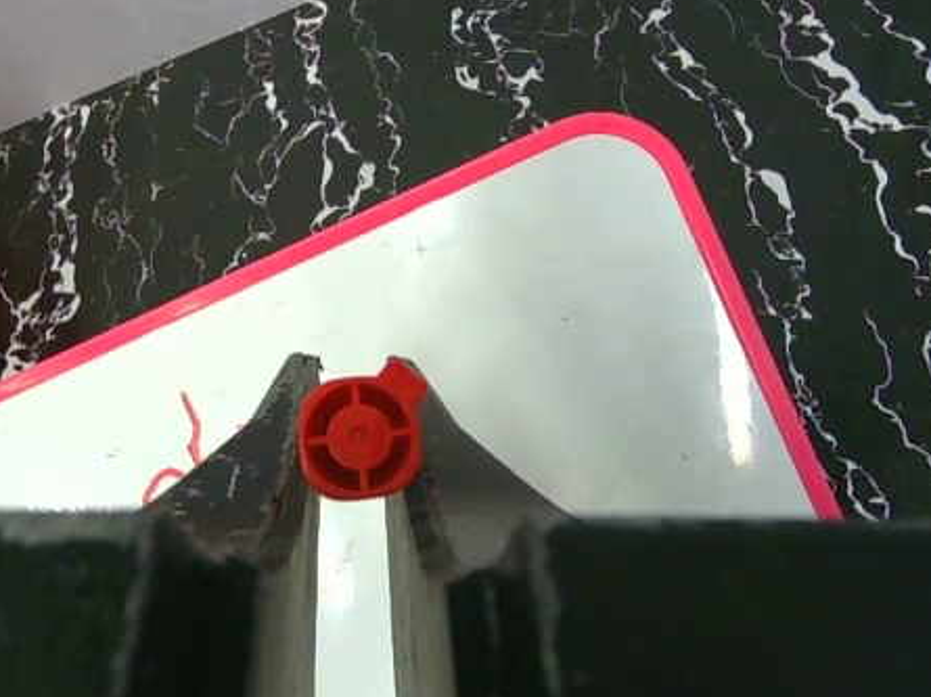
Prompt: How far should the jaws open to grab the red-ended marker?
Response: Best guess: 1.4 cm.

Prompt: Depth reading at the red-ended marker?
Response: 9.5 cm or so.

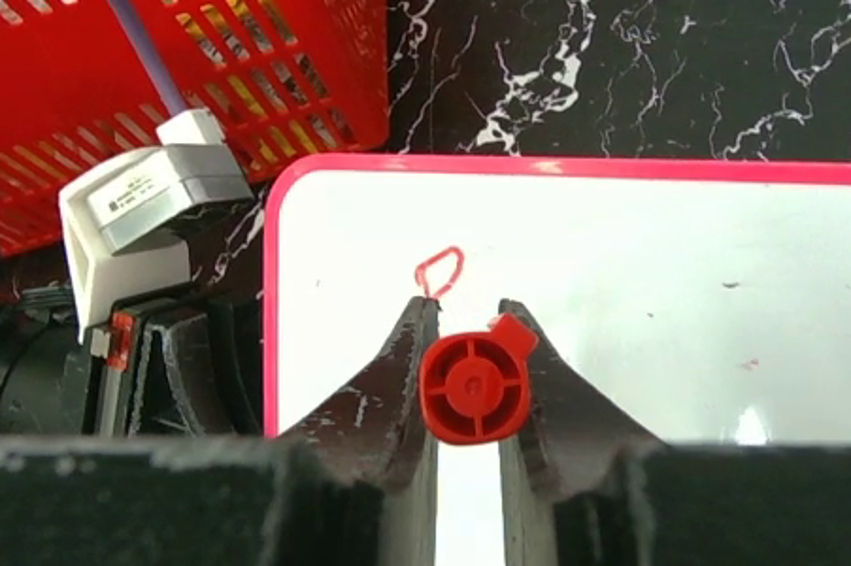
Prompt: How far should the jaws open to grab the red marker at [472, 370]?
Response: Best guess: 1.3 cm.

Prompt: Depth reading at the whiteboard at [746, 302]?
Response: 20.1 cm or so.

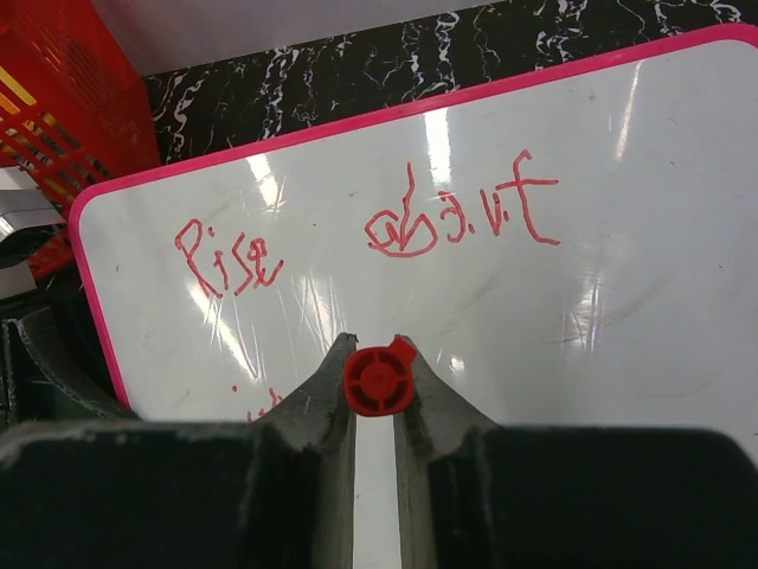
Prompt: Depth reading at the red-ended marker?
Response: 9.6 cm or so.

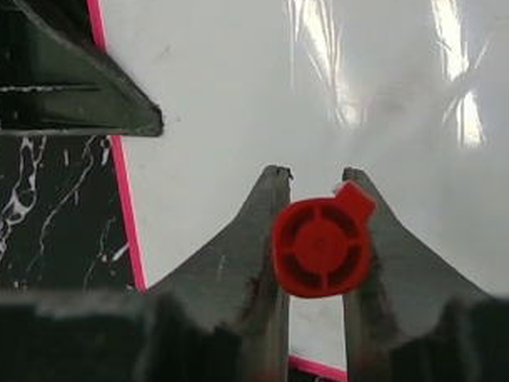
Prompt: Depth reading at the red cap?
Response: 8.9 cm or so.

